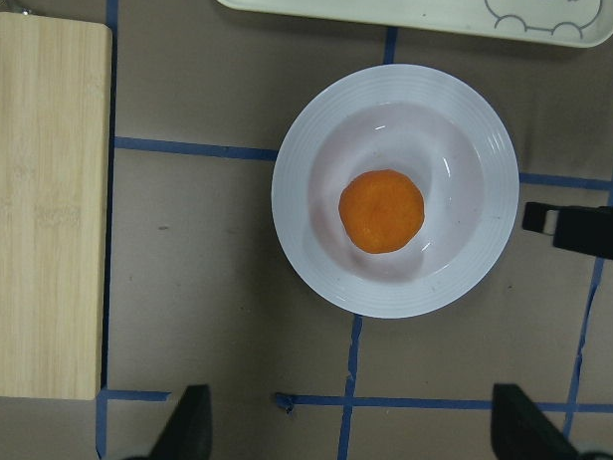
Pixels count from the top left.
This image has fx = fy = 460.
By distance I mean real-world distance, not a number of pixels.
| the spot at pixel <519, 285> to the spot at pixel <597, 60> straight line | 235 millimetres |
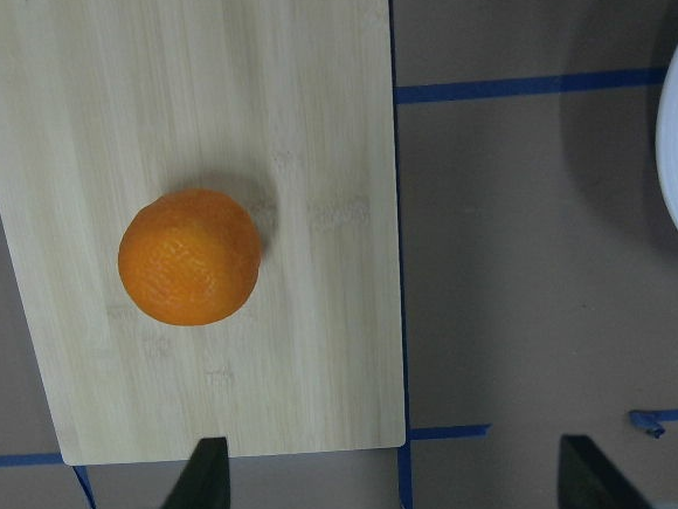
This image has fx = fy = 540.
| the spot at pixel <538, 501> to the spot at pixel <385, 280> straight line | 219 millimetres |
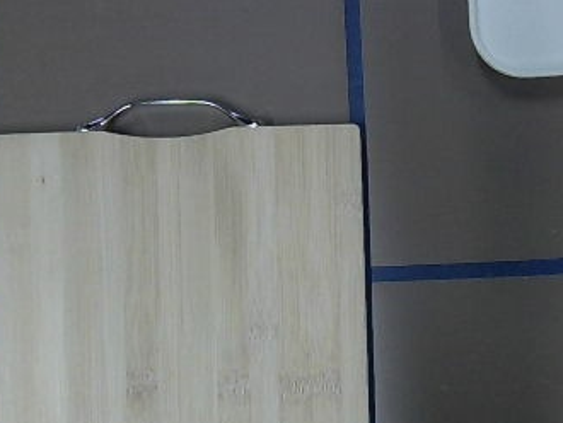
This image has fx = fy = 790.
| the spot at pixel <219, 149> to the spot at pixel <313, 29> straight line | 96 millimetres |
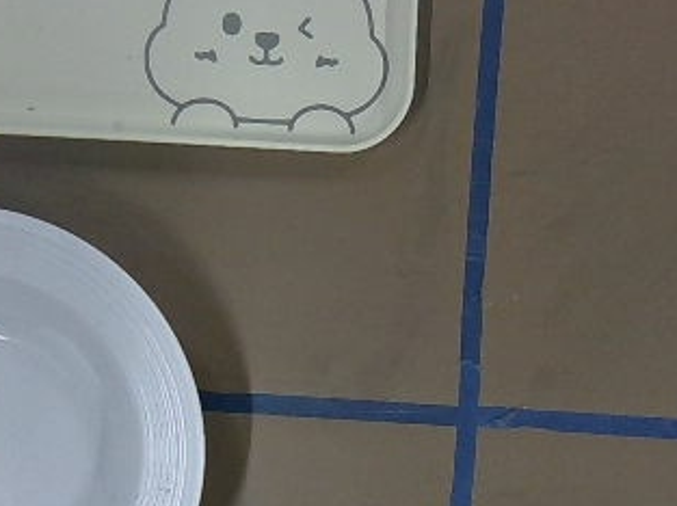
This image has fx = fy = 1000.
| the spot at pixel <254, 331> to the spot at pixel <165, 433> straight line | 65 millimetres |
